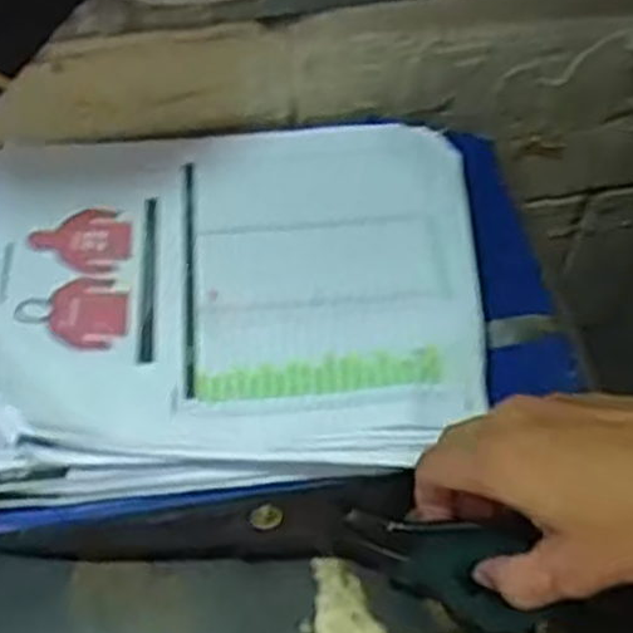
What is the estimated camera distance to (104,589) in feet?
1.652

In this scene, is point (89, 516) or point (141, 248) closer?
point (89, 516)

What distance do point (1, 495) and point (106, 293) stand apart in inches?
4.97

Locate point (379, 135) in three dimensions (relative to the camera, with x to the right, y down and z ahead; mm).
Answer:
(41, -118, 629)

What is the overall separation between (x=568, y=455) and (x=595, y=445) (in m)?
0.012

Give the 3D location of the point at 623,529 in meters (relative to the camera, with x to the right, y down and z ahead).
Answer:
(0.126, 0.087, 0.421)

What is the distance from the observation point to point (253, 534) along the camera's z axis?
0.509 meters

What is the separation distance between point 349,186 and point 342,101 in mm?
68

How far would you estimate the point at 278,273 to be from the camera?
0.570 meters

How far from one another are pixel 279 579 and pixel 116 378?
13.5 centimetres

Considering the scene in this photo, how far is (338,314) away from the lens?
1.818 feet

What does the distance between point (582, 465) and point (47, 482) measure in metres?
0.267

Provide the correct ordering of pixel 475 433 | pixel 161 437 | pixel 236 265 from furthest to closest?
pixel 236 265
pixel 161 437
pixel 475 433

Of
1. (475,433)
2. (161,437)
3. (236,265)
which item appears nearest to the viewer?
(475,433)

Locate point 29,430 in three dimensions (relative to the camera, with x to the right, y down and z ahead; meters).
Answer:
(-0.148, 0.059, 0.496)

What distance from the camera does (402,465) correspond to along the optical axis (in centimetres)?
51.5

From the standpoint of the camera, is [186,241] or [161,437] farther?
[186,241]

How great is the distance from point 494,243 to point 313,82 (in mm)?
153

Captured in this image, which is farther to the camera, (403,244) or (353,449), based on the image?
(403,244)

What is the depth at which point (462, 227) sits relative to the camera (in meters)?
0.587

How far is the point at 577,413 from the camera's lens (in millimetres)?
443

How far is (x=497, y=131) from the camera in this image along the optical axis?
0.700m

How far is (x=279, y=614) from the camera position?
1.635 feet
